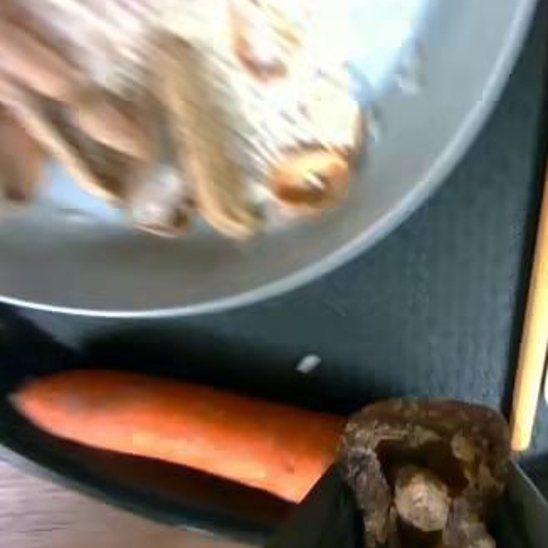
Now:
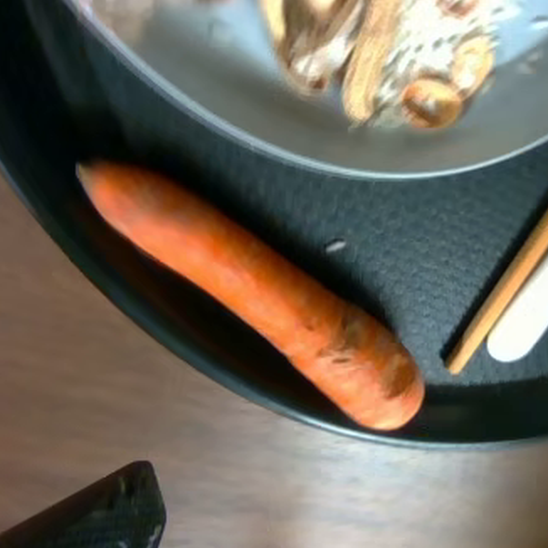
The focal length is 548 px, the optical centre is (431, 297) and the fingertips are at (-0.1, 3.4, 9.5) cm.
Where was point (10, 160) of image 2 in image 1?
out of view
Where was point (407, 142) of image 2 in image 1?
[316, 228]
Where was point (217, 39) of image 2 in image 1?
[78, 225]
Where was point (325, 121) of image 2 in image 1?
[216, 252]
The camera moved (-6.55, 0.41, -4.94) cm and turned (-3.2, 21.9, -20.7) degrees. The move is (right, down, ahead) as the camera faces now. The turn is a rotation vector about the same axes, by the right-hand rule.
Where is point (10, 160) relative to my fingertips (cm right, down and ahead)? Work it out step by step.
Same point in image 1: out of view, so can't triangulate
Estimated depth ≈ 13.5 cm
Right of the camera = (x − centre x) × depth ÷ focal length = (10 − 431) × 13.5 ÷ 548 = -10.4 cm
Down from the camera = (y − centre y) × depth ÷ focal length = (160 − 297) × 13.5 ÷ 548 = -3.4 cm
From the fingertips = (right, down, depth) − fingertips = (-10.4, -3.4, 13.5) − (-0.1, 3.4, 9.5) = (-10.3, -6.8, 4.0) cm
If I closed now, would that point be between the fingertips? no
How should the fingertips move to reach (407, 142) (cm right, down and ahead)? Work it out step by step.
Same point in image 1: (316, 228)
Lens distortion: small
Without the rotation = (316, 228) rotated by (3.2, -21.9, 20.7) degrees = (114, 98)
Disparity in x = 114 − 407 = -293 px
Pixels from centre = 114 − 431 = -317 px
Depth = (focal length × move right − pixels from centre × move ahead) ÷ disparity = (548 × (-6.55) − (-317) × (-4.94)) ÷ (-293) = (-3589.4 − 1565.98) ÷ (-293) = -5155.38 ÷ (-293) = 17.6 cm
Right of the camera = (x − centre x) × depth ÷ focal length = (407 − 431) × 17.6 ÷ 548 = -0.8 cm
Down from the camera = (y − centre y) × depth ÷ focal length = (142 − 297) × 17.6 ÷ 548 = -5.0 cm
From the fingertips = (right, down, depth) − fingertips = (-0.8, -5.0, 17.6) − (-0.1, 3.4, 9.5) = (-0.7, -8.4, 8.1) cm
If I closed now, would that point be between the fingertips? no
